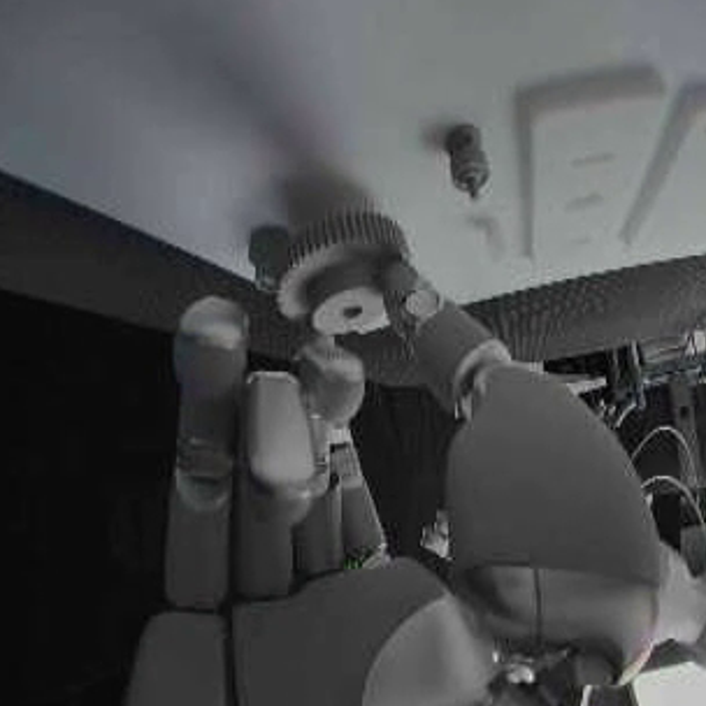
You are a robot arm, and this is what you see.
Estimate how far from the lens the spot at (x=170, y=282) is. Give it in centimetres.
18.1 centimetres
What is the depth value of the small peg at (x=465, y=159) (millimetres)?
93 millimetres
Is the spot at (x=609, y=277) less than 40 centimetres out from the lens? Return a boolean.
true
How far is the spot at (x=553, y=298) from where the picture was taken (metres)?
0.251 metres
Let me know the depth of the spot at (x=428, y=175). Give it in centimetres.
11.8 centimetres
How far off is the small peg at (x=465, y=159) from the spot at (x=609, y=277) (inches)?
8.1 inches
